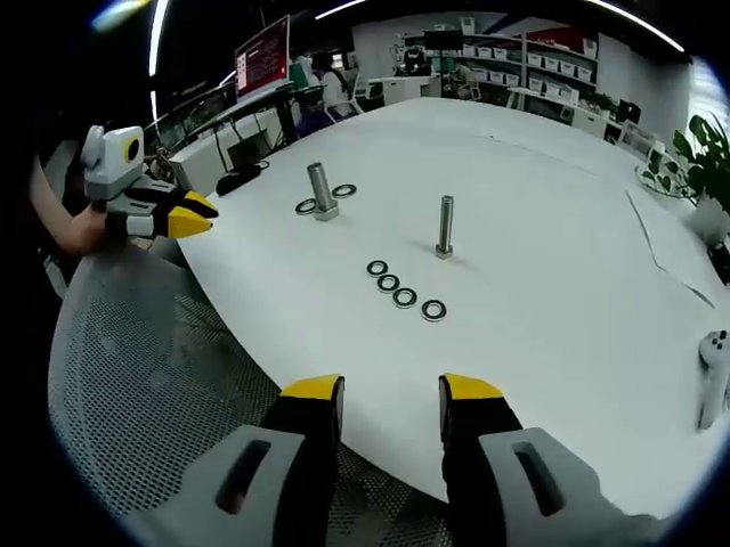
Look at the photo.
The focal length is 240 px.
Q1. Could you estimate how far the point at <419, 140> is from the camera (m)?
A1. about 0.452 m

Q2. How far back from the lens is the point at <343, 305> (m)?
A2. about 0.199 m

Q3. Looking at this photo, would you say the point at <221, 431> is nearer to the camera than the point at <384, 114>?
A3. yes

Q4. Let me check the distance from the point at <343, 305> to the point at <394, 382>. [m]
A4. about 0.078 m

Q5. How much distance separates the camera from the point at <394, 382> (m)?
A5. about 0.151 m

